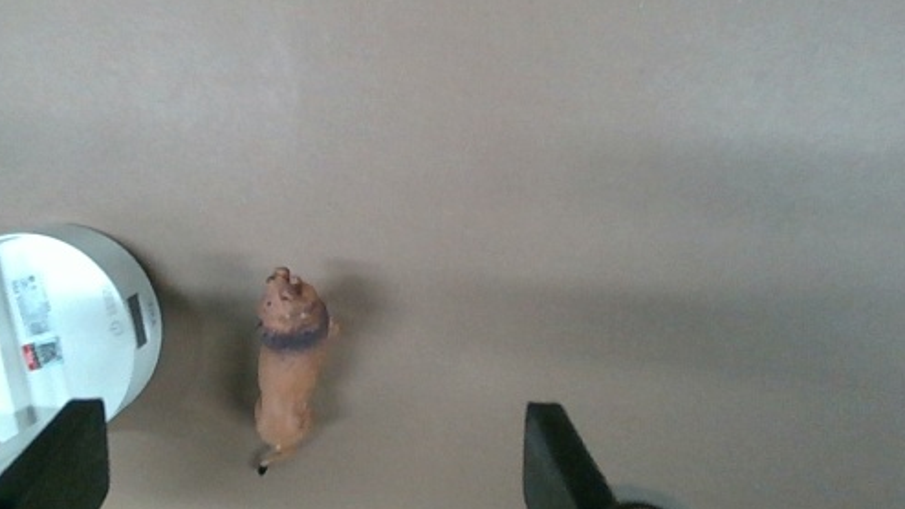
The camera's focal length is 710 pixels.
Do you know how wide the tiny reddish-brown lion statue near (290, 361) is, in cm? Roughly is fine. My estimate is 3 centimetres.
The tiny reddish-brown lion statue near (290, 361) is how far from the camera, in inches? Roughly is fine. I'd say 13 inches.
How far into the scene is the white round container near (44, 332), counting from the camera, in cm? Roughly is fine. 37 centimetres or so.
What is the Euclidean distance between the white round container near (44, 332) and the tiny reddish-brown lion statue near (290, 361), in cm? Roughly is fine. It's about 14 centimetres.
